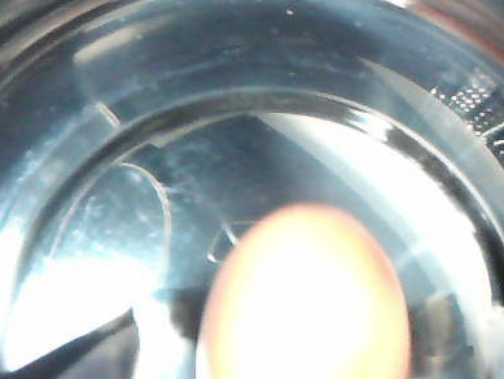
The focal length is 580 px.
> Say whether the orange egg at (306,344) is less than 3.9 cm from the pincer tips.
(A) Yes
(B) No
A
